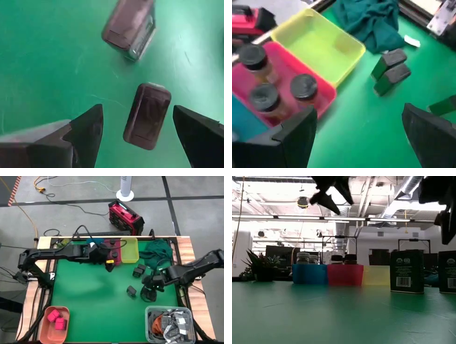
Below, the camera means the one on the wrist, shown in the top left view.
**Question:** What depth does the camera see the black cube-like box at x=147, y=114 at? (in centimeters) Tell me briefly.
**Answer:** The z-distance from the camera to the black cube-like box at x=147, y=114 is 13.1cm.

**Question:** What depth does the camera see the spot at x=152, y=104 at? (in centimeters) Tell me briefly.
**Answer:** The z-distance from the camera to the spot at x=152, y=104 is 12.9cm.

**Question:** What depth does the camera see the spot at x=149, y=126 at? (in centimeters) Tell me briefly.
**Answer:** The z-distance from the camera to the spot at x=149, y=126 is 13.0cm.

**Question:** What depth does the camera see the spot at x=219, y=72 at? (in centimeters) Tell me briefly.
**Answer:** The z-distance from the camera to the spot at x=219, y=72 is 18.6cm.

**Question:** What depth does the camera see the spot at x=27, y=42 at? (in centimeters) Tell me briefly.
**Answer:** The z-distance from the camera to the spot at x=27, y=42 is 27.4cm.

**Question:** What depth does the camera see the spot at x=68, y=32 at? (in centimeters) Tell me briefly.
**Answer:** The z-distance from the camera to the spot at x=68, y=32 is 25.0cm.

